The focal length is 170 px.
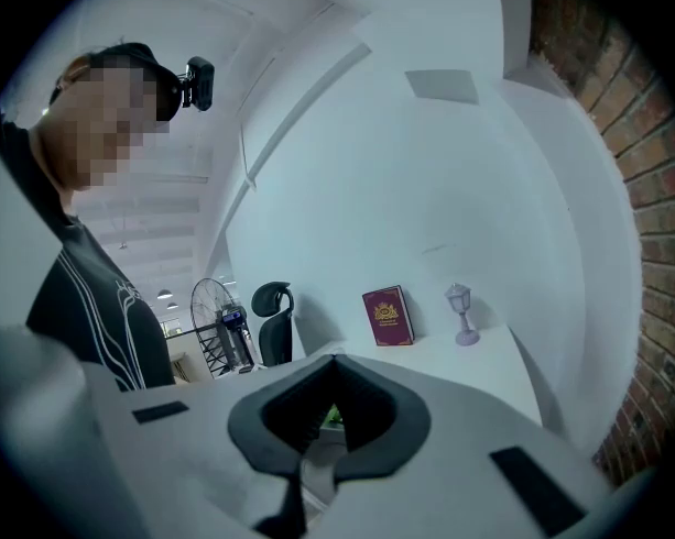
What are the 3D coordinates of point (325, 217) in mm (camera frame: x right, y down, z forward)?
(-59, -252, 777)

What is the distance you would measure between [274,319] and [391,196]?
68.7 centimetres

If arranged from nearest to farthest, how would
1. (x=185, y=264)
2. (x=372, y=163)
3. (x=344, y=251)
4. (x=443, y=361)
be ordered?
(x=443, y=361) < (x=372, y=163) < (x=344, y=251) < (x=185, y=264)

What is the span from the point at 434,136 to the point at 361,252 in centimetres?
51.3

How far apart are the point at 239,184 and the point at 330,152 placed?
3.476 feet

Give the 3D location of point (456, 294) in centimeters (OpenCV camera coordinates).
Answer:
(33.5, 7.1, 40.9)

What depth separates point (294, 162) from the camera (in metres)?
0.864

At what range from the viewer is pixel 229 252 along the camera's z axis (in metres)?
1.791

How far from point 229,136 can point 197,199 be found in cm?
208.5

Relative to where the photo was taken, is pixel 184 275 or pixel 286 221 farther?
pixel 184 275

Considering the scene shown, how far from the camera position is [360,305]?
28.51 inches

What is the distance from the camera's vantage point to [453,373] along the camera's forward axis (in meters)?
0.323

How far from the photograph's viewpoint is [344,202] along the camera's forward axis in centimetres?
69.9

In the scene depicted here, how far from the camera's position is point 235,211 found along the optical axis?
1.535 metres

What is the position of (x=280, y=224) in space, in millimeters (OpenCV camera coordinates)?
(-372, -288, 1026)

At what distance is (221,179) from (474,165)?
2372 mm

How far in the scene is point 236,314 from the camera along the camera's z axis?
1151 mm

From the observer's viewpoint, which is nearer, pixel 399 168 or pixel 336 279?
pixel 399 168

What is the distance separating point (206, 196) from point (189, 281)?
2.899 m

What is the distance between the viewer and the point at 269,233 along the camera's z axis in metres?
1.128

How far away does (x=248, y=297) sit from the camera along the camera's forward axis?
5.170ft

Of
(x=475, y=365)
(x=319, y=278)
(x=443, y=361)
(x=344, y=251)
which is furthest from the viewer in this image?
(x=319, y=278)
